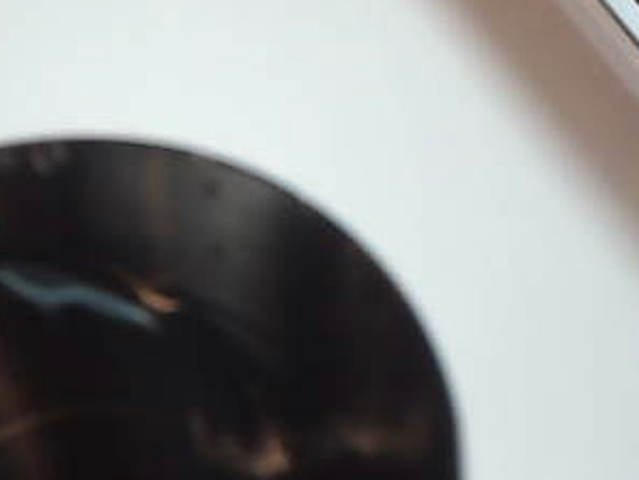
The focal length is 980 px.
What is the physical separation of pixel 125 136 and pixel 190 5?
0.086 m

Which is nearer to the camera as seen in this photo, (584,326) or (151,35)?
(151,35)

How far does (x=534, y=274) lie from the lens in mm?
452

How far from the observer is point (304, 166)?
41.9 centimetres

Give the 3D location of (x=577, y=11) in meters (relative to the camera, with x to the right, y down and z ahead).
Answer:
(0.143, -0.127, 0.555)

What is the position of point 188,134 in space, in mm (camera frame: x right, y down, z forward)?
(-54, -43, 398)

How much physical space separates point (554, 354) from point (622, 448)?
4.6 cm

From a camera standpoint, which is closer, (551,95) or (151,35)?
(151,35)

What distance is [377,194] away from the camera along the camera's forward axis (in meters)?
0.430

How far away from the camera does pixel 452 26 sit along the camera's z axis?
1.649 feet

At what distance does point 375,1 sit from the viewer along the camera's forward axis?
0.485 m

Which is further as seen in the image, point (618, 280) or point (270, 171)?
point (618, 280)

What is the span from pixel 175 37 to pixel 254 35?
0.040m

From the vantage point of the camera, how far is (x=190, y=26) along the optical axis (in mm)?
424

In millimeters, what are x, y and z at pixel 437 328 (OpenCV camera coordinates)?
(48, 36, 414)

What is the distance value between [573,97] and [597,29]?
61 mm

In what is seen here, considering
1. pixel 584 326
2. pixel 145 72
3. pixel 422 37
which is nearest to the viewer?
pixel 145 72

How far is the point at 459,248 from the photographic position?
439mm

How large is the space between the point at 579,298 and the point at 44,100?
0.253 metres

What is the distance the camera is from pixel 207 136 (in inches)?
15.86

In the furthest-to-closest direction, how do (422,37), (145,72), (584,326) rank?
(422,37), (584,326), (145,72)

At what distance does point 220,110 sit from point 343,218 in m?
0.069

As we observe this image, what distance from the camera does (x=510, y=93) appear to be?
19.65 inches
